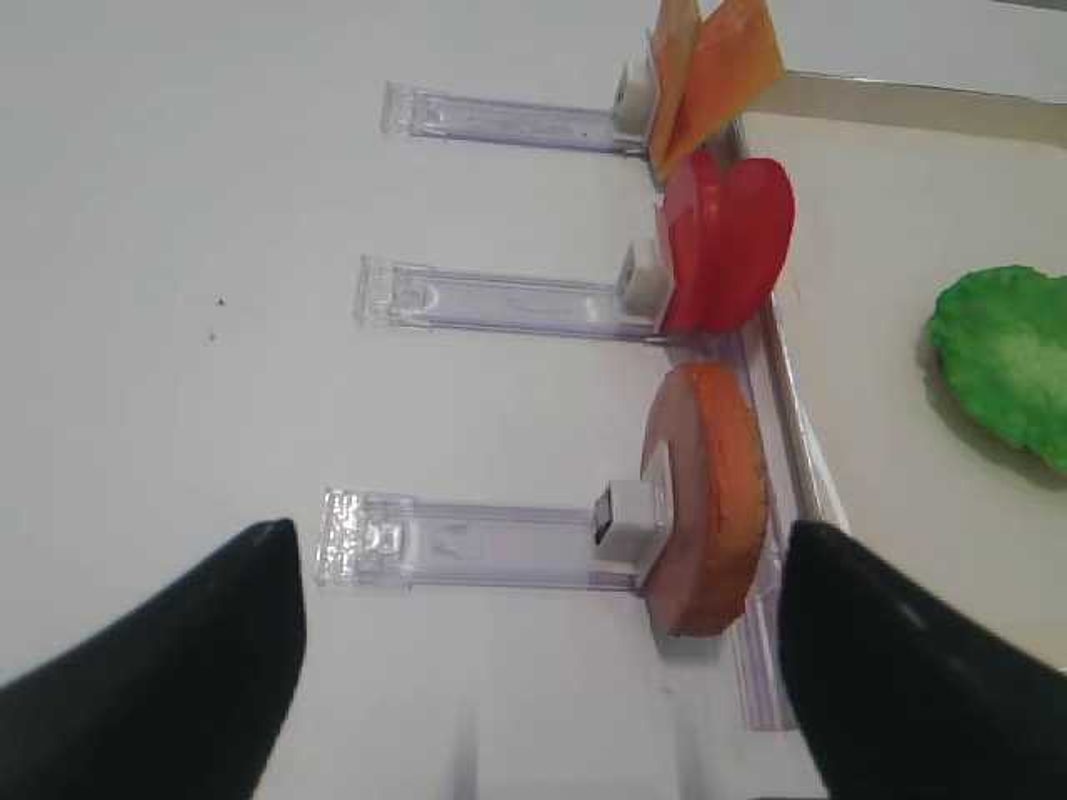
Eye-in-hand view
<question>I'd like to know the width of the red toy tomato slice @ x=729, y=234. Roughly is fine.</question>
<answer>2 inches.</answer>
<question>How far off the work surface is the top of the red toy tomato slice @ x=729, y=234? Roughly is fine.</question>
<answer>3 inches.</answer>
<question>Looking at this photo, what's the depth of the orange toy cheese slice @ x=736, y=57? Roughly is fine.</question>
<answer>16 inches.</answer>
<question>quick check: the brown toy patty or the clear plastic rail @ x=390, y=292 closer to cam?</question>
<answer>The brown toy patty.</answer>
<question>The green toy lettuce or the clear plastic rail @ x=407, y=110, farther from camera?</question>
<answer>The clear plastic rail.</answer>
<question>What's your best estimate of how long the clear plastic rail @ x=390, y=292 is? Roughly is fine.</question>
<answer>5 inches.</answer>
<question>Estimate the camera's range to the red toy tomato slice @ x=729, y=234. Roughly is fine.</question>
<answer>14 inches.</answer>
